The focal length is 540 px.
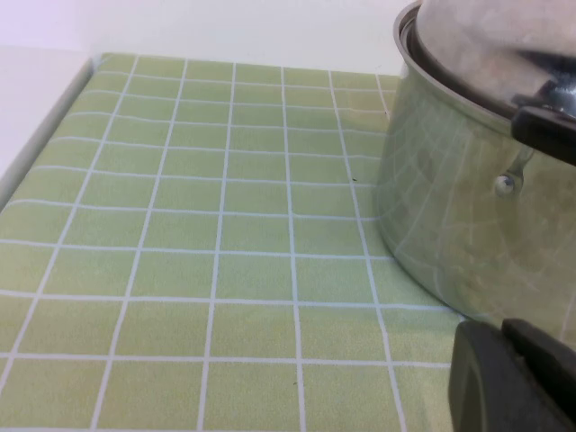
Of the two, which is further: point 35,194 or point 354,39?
point 354,39

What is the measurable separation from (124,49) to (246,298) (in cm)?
35.9

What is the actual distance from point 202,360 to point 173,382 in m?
0.019

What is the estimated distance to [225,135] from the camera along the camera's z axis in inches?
18.41

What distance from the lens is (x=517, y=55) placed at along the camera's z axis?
257 millimetres

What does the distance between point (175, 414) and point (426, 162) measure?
7.30 inches

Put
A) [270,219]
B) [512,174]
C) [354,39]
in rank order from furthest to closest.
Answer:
[354,39]
[270,219]
[512,174]

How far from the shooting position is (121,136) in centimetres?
45.4

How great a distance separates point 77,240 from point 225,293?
10.7 cm

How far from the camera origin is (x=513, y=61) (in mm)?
257

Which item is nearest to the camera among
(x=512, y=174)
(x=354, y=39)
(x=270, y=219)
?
(x=512, y=174)

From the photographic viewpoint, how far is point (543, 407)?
0.257ft

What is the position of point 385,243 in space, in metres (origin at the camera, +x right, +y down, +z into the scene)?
(0.069, 0.014, 0.373)

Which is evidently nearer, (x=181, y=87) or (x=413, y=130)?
(x=413, y=130)

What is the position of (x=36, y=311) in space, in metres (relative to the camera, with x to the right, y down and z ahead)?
(-0.139, 0.050, 0.307)

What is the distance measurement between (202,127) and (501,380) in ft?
1.372

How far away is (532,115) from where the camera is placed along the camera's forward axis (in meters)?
0.211

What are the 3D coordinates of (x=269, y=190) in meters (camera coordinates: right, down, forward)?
(-0.011, -0.025, 0.413)

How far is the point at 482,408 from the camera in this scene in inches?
3.22

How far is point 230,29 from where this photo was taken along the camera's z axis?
0.553 meters

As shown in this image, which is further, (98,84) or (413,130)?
(98,84)

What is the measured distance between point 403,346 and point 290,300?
0.071 metres

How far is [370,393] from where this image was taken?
0.284 m
